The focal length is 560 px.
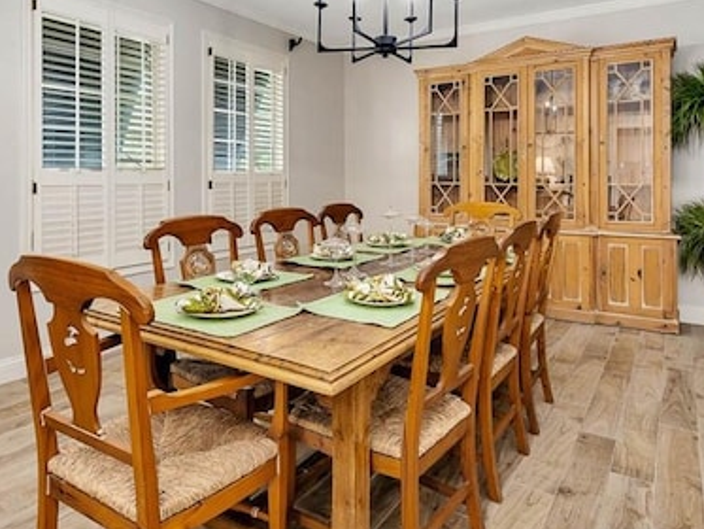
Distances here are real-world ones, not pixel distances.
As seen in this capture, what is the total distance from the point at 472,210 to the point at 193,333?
2.77 metres

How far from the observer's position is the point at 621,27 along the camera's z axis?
15.6 feet

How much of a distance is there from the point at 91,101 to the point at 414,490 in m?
3.14

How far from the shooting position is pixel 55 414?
4.68 ft

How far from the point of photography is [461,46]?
17.8 ft

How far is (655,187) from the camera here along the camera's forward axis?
14.3ft

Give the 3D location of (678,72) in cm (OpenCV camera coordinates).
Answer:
(259, -154, 457)

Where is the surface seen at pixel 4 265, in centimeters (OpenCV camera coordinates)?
(-202, 0, 315)

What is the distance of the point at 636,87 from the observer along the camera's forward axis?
4.38m

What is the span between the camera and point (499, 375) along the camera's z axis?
2340mm

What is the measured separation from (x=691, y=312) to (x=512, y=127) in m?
2.05

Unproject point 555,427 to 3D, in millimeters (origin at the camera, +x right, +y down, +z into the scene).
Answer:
(962, 765, 2850)

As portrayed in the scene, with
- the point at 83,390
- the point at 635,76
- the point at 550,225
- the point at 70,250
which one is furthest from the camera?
the point at 635,76

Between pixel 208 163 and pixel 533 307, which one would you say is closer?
pixel 533 307

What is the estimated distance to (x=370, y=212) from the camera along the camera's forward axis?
20.4ft

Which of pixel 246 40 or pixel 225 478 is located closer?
pixel 225 478

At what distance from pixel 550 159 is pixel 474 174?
0.62 metres

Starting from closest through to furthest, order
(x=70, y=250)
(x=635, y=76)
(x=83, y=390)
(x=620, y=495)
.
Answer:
(x=83, y=390) → (x=620, y=495) → (x=70, y=250) → (x=635, y=76)

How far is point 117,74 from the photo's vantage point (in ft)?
12.0

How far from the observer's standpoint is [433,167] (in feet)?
17.2

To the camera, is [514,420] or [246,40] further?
[246,40]

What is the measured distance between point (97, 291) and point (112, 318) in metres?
0.63

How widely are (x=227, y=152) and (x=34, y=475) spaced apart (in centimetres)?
295
